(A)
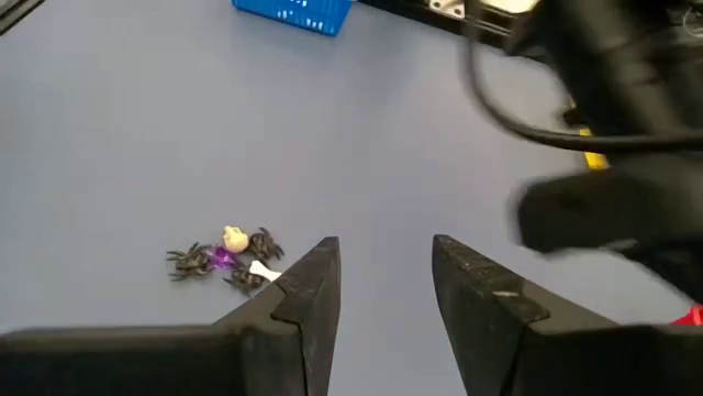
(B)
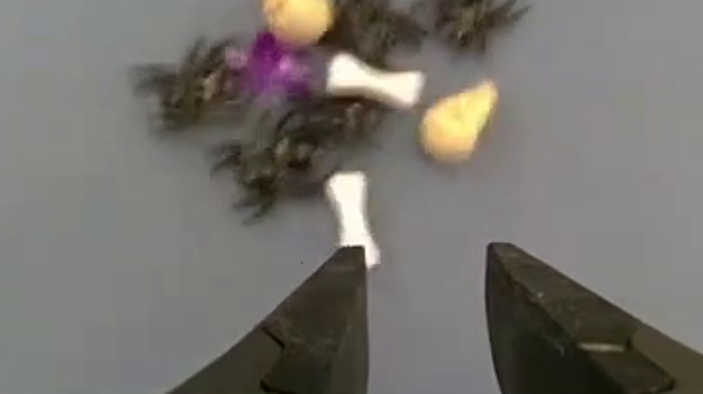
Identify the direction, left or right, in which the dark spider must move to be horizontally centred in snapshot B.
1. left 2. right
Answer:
1
